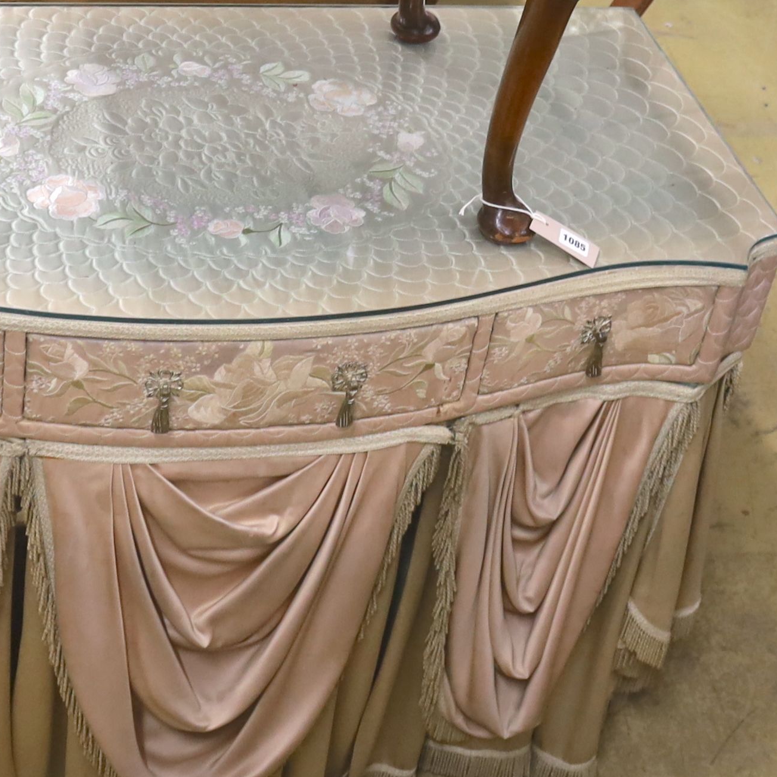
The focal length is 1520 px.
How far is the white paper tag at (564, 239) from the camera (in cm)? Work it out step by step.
Endpoints: (530, 216), (597, 259)
Actual size ≈ 9.3 cm
Size in the image = √((597 - 530)² + (259 - 216)²) = 80 px
Distance = focal length × actual size / size in the image = 1520 × 9.3 / 80 = 176.7 cm
